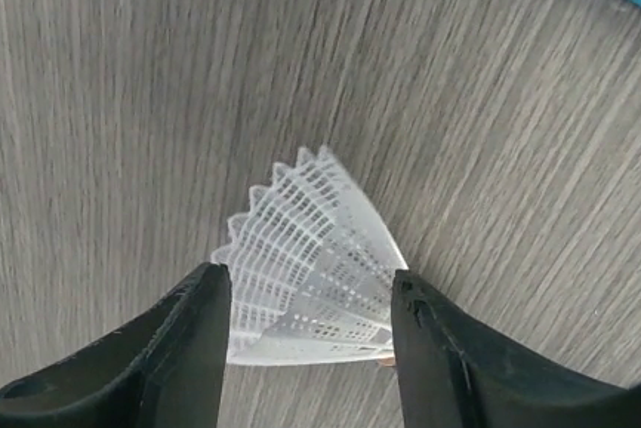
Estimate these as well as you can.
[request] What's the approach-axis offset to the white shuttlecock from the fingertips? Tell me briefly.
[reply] 1.7 cm more.
